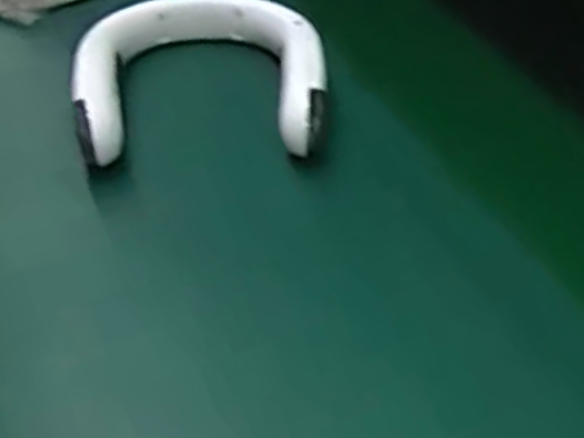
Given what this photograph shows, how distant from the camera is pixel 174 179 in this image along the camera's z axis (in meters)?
0.80

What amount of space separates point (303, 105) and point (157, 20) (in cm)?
19.9

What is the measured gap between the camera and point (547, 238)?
0.95 meters

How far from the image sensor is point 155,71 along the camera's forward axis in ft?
2.55

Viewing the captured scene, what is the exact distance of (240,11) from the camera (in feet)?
2.46

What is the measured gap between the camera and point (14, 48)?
807 millimetres

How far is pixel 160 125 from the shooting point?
786 mm

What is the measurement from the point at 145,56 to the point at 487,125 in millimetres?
371

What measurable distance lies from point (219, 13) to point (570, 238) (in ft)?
1.48

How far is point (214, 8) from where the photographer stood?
2.474 ft

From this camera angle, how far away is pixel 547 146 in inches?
36.64

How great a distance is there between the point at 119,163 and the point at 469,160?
0.43 metres

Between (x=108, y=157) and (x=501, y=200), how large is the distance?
469 mm

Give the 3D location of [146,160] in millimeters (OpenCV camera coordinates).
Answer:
(-130, -52, 794)

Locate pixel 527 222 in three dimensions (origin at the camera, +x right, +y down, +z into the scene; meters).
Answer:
(0.247, 0.002, 0.949)

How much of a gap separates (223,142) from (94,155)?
0.17 metres

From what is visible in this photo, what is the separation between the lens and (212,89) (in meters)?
0.78

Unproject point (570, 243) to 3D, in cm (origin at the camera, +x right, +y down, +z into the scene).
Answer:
(29.3, 2.5, 95.5)
